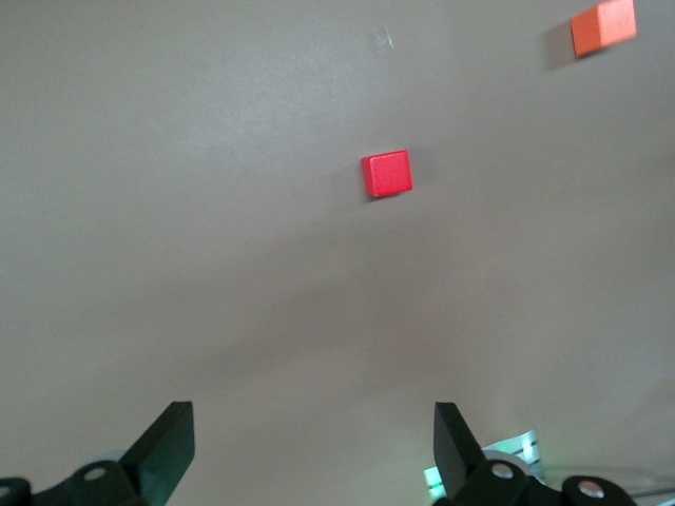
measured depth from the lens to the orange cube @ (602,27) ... 51 cm
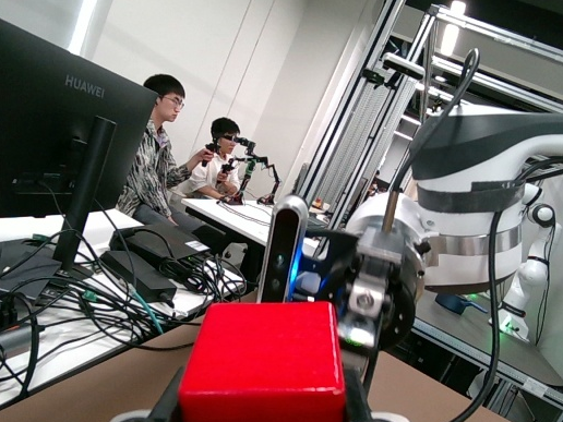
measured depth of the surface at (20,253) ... 81 cm
